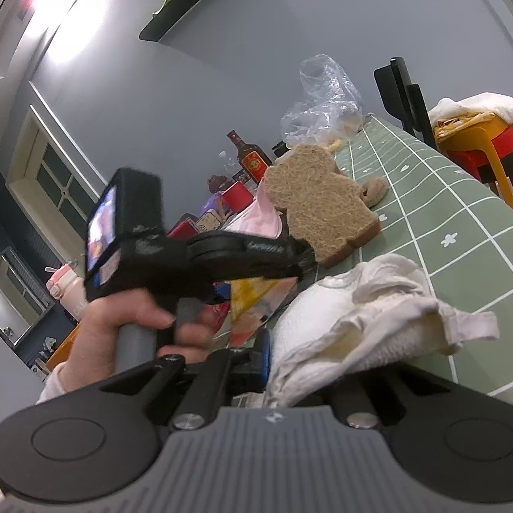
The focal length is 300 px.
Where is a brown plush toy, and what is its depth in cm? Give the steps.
Pixel: (328, 212)
Endpoints: (288, 227), (351, 179)
Apparent size = sqrt((351 - 288)^2 + (227 - 179)^2) = 79 px
Actual size ≈ 7.3 cm
Distance = focal length * actual size / apparent size = 300 * 7.3 / 79 = 27.7 cm
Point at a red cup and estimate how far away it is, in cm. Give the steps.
Pixel: (236, 196)
Endpoints: (227, 205), (247, 189)
Apparent size = sqrt((247 - 227)^2 + (205 - 189)^2) = 26 px
Actual size ≈ 8.8 cm
Distance = focal length * actual size / apparent size = 300 * 8.8 / 26 = 101.5 cm
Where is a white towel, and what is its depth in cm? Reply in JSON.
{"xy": [400, 323], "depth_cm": 7.4}
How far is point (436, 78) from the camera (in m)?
0.880
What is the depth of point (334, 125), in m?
0.700
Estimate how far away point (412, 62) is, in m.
0.868
